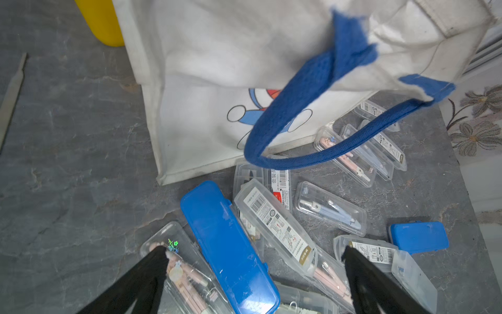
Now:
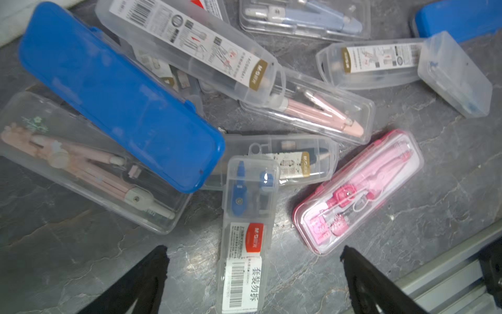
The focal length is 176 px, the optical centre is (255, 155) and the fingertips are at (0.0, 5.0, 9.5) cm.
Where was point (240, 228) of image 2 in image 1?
out of view
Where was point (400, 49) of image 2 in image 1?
[381, 250]
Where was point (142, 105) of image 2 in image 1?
[240, 260]
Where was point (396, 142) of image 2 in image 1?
out of view
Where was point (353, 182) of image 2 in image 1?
out of view
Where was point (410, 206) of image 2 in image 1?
out of view
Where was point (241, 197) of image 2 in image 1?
out of view
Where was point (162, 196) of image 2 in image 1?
out of view
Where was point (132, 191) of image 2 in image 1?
[205, 311]
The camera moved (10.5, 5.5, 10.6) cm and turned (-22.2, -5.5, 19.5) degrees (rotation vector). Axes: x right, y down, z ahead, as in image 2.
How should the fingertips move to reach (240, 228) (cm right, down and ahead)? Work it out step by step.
Same point in image 1: out of view, so can't triangulate
Depth ≈ 13.6 cm
Right of the camera ≈ -1.1 cm
Down from the camera ≈ 5.4 cm
Offset = (right, down, depth) − fingertips = (-1.1, 5.4, 13.6) − (0.0, 5.0, 9.5) = (-1.1, 0.4, 4.1) cm
Between the fingers? no
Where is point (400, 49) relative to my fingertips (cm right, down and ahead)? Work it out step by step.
Same point in image 1: (381, 250)
Lens distortion: small, but non-square pixels can throw off triangulation
Depth ≈ 18.3 cm
Right of the camera ≈ 15.1 cm
Down from the camera ≈ -10.3 cm
Offset = (right, down, depth) − fingertips = (15.1, -10.3, 18.3) − (0.0, 5.0, 9.5) = (15.1, -15.3, 8.8) cm
Between the fingers? no
